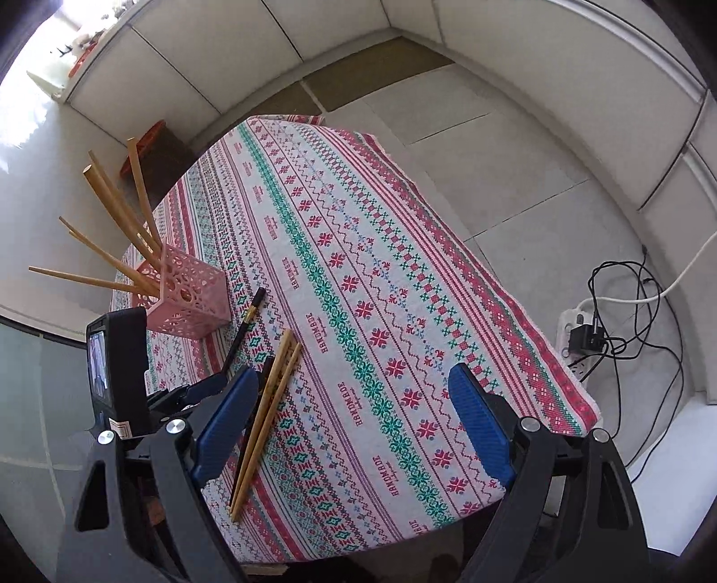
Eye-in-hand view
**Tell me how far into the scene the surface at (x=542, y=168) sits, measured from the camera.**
18.2 in.

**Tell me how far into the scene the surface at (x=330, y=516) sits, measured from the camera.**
7.7 in.

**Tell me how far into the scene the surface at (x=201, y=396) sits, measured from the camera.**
8.8 in.

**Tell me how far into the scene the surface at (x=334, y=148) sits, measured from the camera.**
12.3 in.

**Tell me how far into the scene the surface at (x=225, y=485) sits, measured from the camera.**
9.5 in.

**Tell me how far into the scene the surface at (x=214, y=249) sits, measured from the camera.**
13.4 in.

